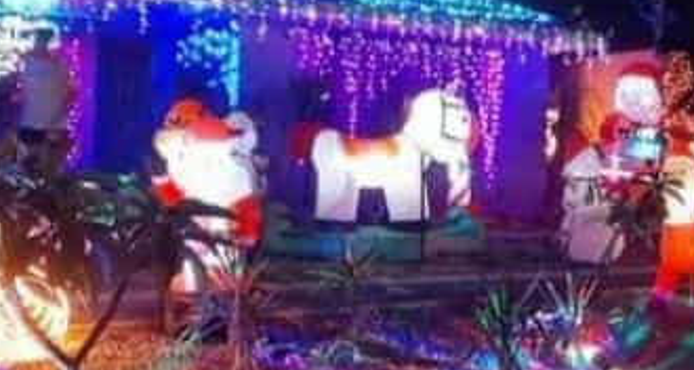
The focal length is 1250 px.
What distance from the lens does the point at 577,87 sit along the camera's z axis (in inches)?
761

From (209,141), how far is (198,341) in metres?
1.76

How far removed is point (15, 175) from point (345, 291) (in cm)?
531

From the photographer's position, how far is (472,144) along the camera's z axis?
46.8ft

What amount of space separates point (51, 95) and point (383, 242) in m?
3.87

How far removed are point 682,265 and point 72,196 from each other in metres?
6.61

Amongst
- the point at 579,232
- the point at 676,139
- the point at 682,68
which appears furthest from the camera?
the point at 682,68

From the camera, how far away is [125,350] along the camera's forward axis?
797 centimetres

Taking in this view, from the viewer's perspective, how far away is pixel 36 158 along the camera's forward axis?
5369 mm

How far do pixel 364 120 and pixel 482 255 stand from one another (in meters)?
4.55

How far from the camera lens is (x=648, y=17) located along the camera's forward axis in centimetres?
1199

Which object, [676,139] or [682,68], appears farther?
[682,68]

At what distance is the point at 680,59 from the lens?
60.2 feet

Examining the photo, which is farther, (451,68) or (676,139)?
(451,68)

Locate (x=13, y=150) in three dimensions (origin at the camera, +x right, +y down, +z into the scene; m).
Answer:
(-1.44, -0.15, 5.52)

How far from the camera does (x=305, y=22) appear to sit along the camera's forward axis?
54.7 ft

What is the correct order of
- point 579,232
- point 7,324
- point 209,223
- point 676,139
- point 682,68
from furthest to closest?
point 682,68, point 579,232, point 676,139, point 209,223, point 7,324

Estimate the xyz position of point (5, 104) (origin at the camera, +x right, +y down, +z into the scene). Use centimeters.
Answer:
(-466, -112, 1737)

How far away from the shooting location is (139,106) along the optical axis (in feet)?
61.3

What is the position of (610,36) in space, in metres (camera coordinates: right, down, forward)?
(4.27, -2.40, 19.84)

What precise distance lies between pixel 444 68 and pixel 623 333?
396 inches

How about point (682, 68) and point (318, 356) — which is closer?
point (318, 356)

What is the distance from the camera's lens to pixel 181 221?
5.57m
